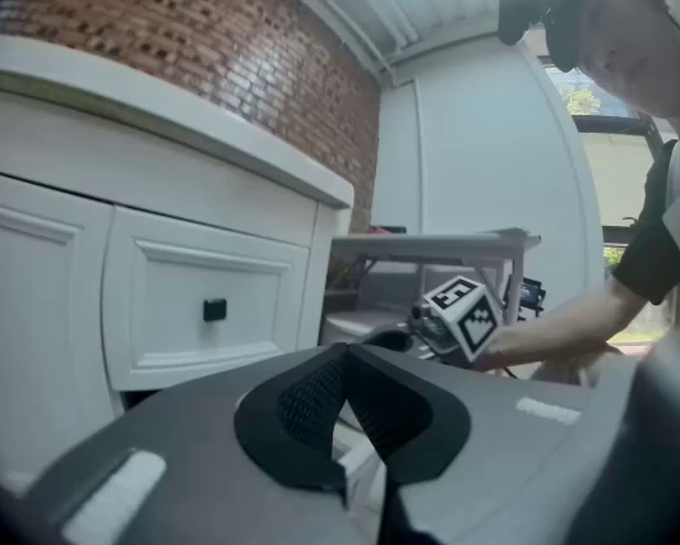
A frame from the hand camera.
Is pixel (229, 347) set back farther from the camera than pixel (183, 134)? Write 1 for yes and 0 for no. 1
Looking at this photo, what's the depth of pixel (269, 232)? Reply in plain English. Pixel (269, 232) sits about 29.1 cm away.
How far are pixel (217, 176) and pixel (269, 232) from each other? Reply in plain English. They're about 11.3 cm apart.
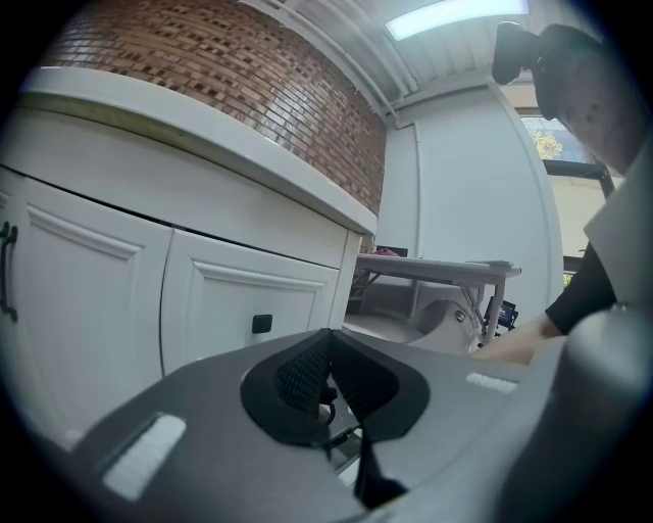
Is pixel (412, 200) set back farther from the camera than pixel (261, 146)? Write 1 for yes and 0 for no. 1
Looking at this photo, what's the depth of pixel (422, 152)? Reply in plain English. Pixel (422, 152) sits about 144.0 cm away.
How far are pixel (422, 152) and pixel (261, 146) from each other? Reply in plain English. They're about 208.8 cm apart.
